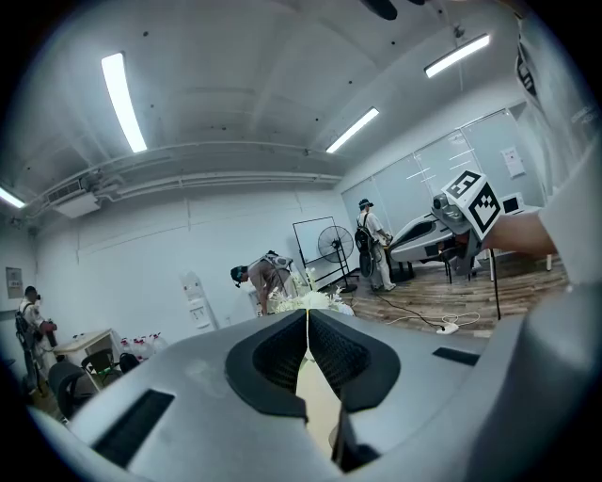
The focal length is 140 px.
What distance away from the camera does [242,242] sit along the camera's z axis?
2.531m

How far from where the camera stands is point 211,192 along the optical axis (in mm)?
2362

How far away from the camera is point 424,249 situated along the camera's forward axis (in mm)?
176

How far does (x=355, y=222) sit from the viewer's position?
3.752 m

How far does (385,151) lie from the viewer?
2.586 meters

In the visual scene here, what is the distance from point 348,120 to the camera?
260.6cm

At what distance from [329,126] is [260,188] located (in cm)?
218.8

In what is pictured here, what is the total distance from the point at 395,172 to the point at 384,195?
558 mm

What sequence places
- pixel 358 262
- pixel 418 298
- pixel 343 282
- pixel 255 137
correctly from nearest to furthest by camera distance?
pixel 418 298 < pixel 255 137 < pixel 343 282 < pixel 358 262

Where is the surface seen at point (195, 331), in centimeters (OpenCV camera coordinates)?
(-179.9, 151.9, 177.5)

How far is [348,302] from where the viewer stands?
89.48 inches

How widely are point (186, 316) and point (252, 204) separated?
238.0 centimetres

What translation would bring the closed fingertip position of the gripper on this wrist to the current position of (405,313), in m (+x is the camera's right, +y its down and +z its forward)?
(1.261, 0.846, 1.312)

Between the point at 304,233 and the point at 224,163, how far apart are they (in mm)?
2136

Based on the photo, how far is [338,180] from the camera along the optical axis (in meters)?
3.756

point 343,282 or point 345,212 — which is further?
point 345,212

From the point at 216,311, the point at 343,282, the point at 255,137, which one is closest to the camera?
the point at 216,311

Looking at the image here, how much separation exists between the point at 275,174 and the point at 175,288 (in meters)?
2.668

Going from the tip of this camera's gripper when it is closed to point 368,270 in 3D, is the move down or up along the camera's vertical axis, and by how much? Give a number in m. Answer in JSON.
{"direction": "down", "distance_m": 0.463}

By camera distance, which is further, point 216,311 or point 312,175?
point 312,175

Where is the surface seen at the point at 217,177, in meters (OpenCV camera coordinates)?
(-1.422, -1.050, 2.033)

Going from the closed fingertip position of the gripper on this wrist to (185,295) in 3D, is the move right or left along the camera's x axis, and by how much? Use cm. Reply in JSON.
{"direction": "left", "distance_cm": 184.4}

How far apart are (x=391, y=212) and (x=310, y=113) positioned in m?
2.707

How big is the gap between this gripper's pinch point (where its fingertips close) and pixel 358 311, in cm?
220.9

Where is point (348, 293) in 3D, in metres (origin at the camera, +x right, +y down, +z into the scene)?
(0.900, 1.053, 2.668)

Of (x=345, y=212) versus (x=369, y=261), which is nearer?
(x=369, y=261)

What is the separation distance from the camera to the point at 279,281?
174.7 centimetres
